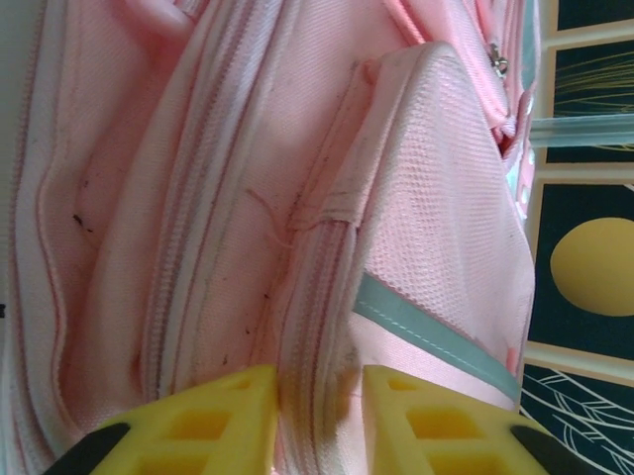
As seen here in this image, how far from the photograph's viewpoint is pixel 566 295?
714 mm

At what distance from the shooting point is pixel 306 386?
8.4 centimetres

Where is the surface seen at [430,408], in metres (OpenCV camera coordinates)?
(0.021, 0.031, 0.071)

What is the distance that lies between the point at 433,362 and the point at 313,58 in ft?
0.323

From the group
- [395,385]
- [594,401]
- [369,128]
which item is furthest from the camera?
[594,401]

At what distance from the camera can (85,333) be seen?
0.288 feet

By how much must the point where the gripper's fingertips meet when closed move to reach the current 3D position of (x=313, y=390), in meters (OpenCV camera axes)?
(-0.002, -0.002, -0.010)

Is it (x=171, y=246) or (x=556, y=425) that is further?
(x=556, y=425)

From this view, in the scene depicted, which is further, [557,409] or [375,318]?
[557,409]

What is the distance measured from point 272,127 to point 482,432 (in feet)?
0.253

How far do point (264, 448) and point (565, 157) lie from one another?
87.8 centimetres

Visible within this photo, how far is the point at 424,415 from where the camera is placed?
0.071 m

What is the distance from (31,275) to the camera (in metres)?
0.081

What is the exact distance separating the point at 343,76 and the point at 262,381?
85mm

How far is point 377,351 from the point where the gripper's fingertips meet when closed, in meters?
0.016

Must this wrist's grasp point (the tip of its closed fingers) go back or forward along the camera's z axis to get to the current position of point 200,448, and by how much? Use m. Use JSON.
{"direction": "back", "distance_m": 0.035}

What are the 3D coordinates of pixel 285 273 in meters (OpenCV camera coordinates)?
(-0.007, 0.008, 0.098)

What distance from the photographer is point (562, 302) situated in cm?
71.5

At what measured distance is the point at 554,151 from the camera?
0.774 metres

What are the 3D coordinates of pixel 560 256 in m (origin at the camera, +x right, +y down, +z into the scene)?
(0.462, 0.032, 0.732)

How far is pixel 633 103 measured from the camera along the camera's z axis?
66.8cm

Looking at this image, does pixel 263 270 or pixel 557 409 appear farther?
pixel 557 409

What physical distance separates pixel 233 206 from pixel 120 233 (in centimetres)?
2.6

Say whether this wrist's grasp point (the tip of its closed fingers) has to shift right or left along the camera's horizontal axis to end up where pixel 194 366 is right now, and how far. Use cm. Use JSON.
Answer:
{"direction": "left", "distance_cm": 2.8}

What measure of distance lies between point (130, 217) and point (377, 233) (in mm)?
58

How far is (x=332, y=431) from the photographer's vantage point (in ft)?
0.277

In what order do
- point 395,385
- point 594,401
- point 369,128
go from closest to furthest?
point 395,385 < point 369,128 < point 594,401
